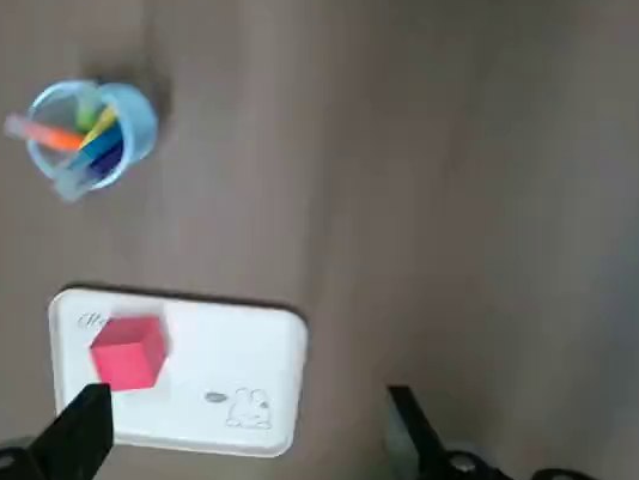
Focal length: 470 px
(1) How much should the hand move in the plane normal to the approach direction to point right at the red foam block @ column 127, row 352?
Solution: 15.9 cm to the left and 11.3 cm down
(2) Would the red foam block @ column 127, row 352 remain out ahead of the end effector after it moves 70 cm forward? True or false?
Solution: False
